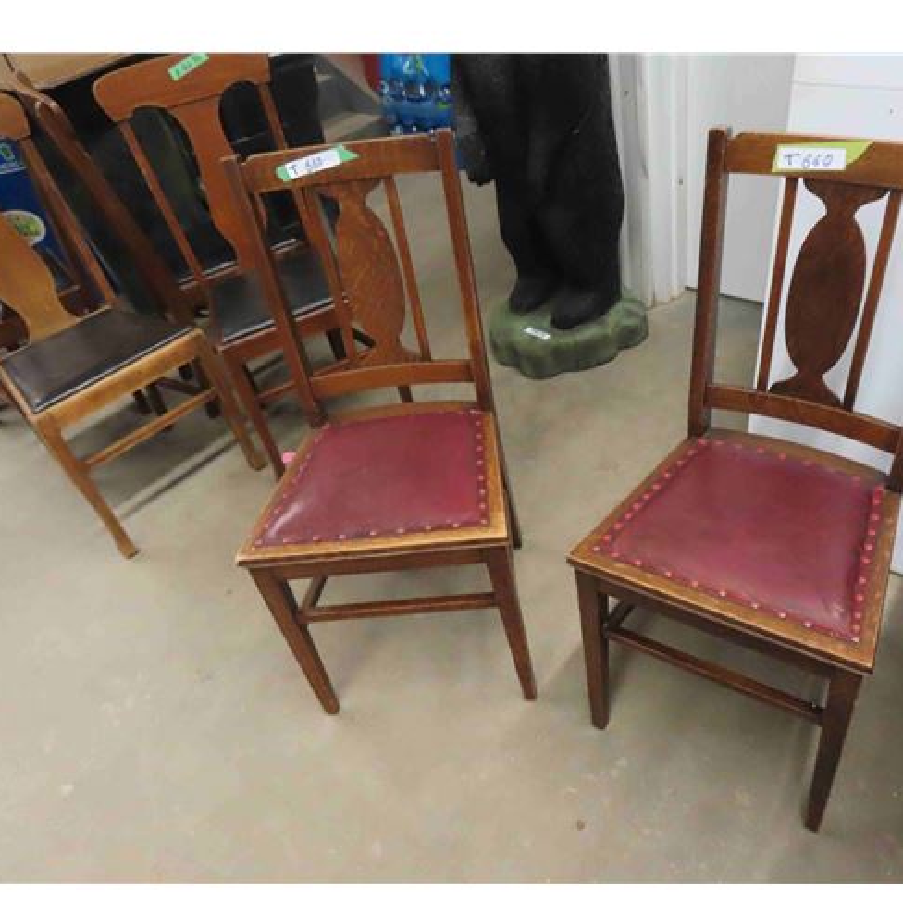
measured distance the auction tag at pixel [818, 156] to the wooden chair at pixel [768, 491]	0.50 m
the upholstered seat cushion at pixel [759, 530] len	0.39 m
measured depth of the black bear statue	2.17 m
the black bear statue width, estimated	0.37 m
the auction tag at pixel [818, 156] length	0.14 m
